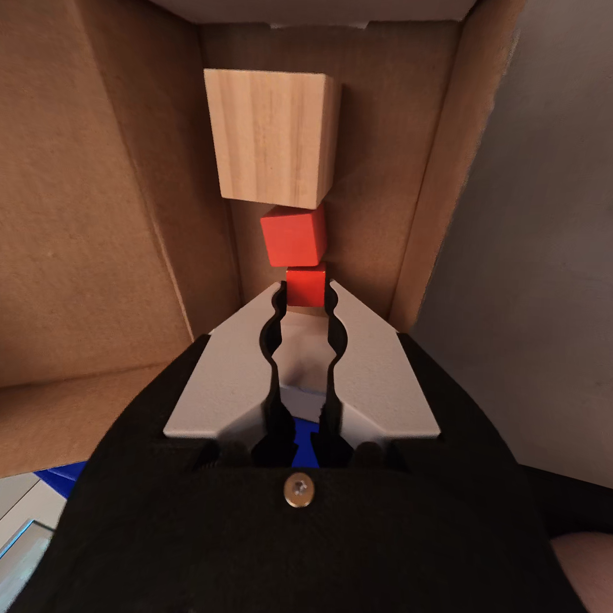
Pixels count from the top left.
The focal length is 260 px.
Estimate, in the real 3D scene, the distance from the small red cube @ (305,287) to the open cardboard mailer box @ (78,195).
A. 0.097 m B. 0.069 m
A
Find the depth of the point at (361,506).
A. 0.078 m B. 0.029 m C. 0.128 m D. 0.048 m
D
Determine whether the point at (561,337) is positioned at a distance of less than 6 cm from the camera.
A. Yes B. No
B
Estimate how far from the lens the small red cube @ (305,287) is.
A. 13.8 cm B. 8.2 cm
A
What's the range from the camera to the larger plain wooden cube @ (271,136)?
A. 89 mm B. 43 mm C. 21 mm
A
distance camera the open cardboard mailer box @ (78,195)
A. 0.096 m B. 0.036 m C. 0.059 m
A
